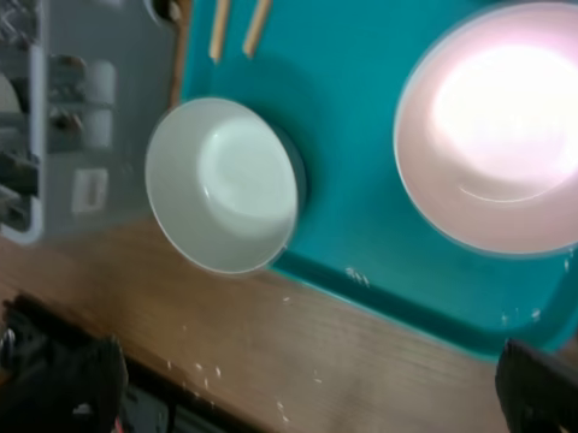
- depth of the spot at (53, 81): 0.24 meters
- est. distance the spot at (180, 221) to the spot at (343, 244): 0.13 meters
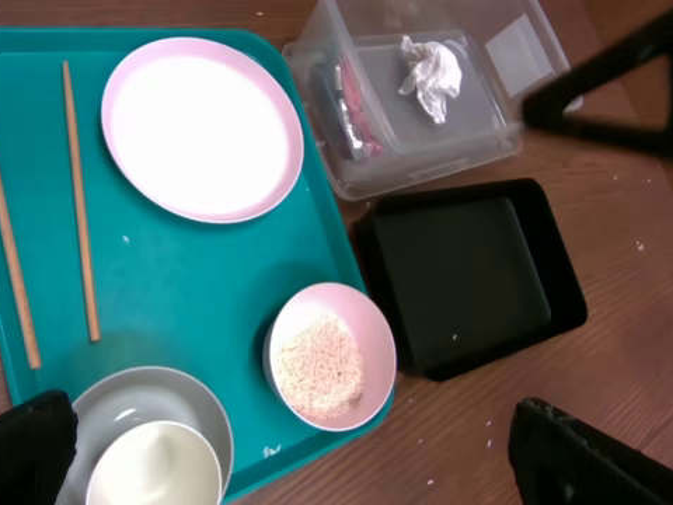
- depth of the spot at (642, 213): 0.76 meters
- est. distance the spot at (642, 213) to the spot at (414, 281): 0.48 meters
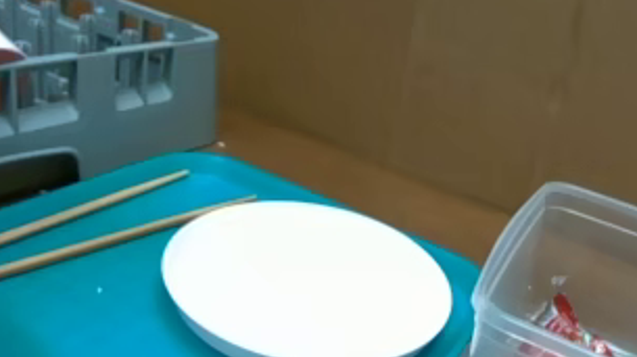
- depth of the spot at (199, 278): 0.44 meters
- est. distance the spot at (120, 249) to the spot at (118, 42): 0.30 meters
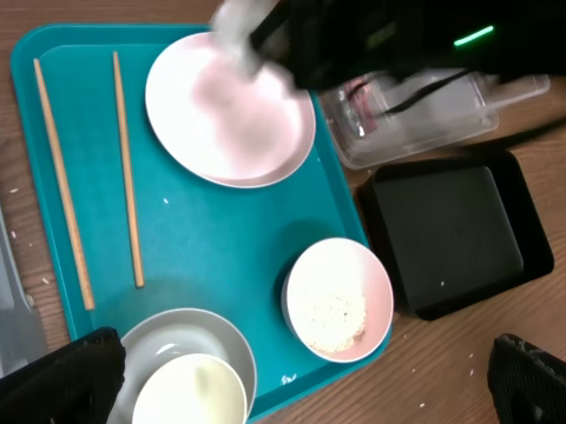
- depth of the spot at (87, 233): 0.35 meters
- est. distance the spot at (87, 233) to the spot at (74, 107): 0.12 meters
